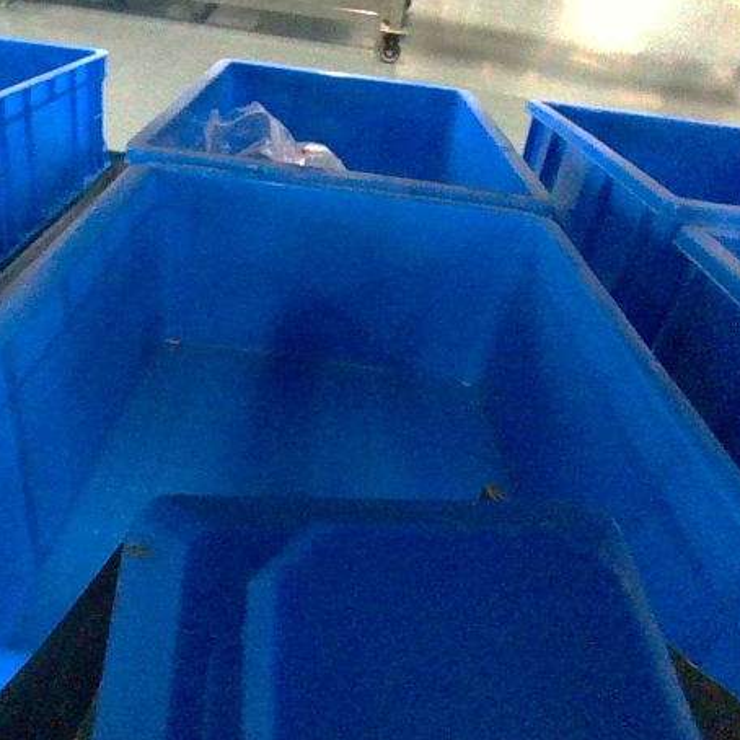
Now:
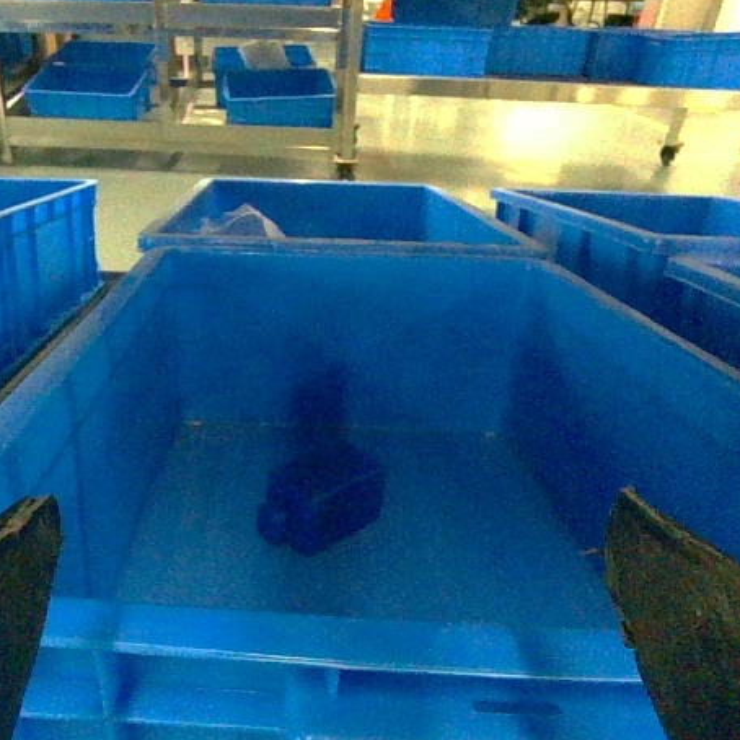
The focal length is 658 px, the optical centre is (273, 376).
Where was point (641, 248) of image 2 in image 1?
[656, 210]
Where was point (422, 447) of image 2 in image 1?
[395, 393]
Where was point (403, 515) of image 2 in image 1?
[358, 466]
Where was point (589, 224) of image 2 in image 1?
[615, 170]
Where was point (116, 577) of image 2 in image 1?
[69, 508]
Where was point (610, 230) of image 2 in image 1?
[632, 183]
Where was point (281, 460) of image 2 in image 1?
[251, 393]
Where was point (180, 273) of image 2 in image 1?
[164, 193]
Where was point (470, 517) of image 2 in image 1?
[423, 475]
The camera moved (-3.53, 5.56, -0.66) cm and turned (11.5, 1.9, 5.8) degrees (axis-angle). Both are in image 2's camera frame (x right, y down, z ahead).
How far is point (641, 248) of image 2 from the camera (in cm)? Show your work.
Same point in image 1: (656, 210)
Lens distortion: small
Without the rotation = (656, 210) rotated by (-11.5, -1.9, -5.8) degrees = (604, 312)
Shift in y = 312 - 248 = 64 px
Pixels from centre = 312 - 376 = -64 px
Depth = (focal length * move down - pixels from centre * move ahead) / shift = (658 * 5.56 - (-64) * (-0.66)) / 64 = (3658.48 - 42.24) / 64 = 3616.24 / 64 = 56.5 cm
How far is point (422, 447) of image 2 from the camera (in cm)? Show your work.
Same point in image 1: (395, 393)
Lens distortion: small
Without the rotation = (395, 393) rotated by (-11.5, -1.9, -5.8) degrees = (383, 515)
Shift in y = 515 - 447 = 68 px
Pixels from centre = 515 - 376 = 139 px
Depth = (focal length * move down - pixels from centre * move ahead) / shift = (658 * 5.56 - 139 * (-0.66)) / 68 = (3658.48 - (-91.74)) / 68 = 3750.22 / 68 = 55.2 cm
